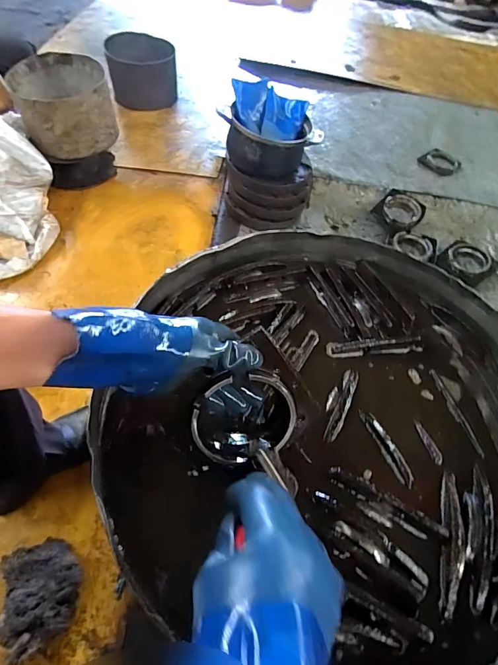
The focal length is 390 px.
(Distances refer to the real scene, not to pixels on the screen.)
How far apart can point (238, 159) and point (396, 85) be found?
1352mm

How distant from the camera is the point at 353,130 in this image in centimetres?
168.8

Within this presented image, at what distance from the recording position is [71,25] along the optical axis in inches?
79.68

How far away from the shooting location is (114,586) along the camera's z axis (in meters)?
0.692

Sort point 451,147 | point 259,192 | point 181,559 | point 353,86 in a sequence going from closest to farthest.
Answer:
point 181,559 → point 259,192 → point 451,147 → point 353,86

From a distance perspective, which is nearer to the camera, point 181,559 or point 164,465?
point 181,559

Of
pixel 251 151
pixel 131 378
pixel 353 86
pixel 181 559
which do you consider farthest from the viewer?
pixel 353 86

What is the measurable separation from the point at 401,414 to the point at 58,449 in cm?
61.4

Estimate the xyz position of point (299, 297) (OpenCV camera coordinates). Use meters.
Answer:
(0.083, -0.057, 0.631)

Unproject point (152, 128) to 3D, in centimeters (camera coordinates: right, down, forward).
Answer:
(-39.1, -82.3, 155.5)

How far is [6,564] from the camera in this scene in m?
0.687

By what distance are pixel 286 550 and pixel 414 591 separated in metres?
0.218

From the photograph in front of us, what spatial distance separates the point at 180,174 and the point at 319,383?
1120 millimetres

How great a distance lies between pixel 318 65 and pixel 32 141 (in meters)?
1.645

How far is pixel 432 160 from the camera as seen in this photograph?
154.2cm

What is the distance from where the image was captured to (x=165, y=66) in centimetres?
154.0

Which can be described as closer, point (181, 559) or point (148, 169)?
point (181, 559)

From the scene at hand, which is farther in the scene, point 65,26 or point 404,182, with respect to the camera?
point 65,26

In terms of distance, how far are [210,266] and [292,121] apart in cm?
71.9

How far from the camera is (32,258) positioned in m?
1.124

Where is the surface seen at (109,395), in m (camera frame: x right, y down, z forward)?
(-0.181, 0.082, 0.502)

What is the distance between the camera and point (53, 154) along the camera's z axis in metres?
1.215

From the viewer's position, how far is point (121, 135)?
1.510m
